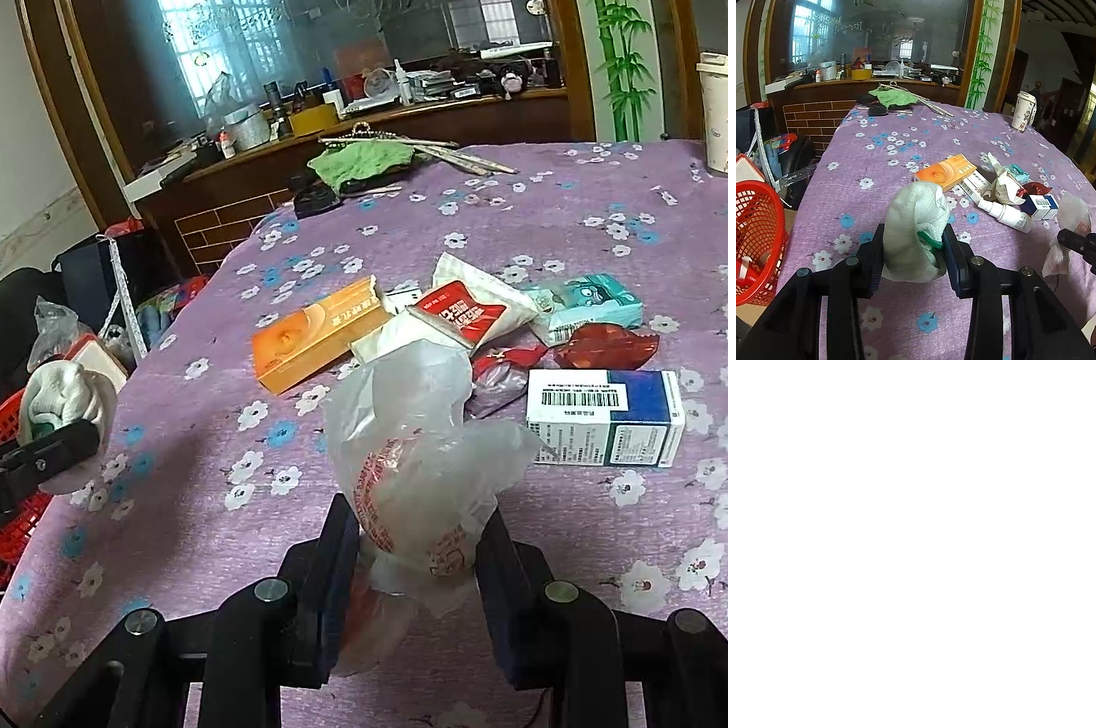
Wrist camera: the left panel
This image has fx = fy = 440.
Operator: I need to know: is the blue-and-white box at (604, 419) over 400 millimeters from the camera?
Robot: No.
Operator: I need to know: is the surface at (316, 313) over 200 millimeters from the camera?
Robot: Yes.
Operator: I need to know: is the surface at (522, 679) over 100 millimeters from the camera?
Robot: No.
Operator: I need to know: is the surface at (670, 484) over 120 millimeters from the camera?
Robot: Yes.
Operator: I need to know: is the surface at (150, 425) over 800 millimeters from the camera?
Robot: No.
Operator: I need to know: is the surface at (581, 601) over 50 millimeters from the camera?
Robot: Yes.
